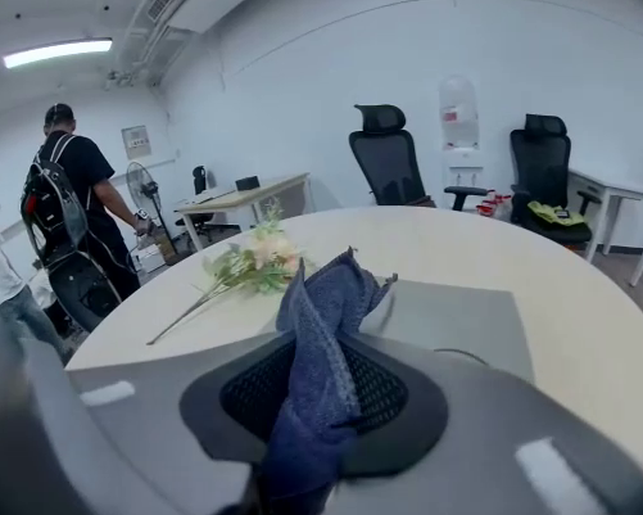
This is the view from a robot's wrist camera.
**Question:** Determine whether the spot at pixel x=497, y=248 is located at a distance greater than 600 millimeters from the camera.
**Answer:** No.

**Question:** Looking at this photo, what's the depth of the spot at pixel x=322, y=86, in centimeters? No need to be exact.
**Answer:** It's 141 centimeters away.

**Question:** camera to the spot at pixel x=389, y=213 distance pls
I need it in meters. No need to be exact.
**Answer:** The camera is 0.54 meters from the spot at pixel x=389, y=213.

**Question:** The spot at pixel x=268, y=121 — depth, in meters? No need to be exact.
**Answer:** The spot at pixel x=268, y=121 sits about 1.82 meters away.

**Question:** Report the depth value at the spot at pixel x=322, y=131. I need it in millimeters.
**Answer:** About 1666 millimeters from the camera.

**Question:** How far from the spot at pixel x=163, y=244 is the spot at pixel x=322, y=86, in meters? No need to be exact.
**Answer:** Straight line: 3.19 meters.

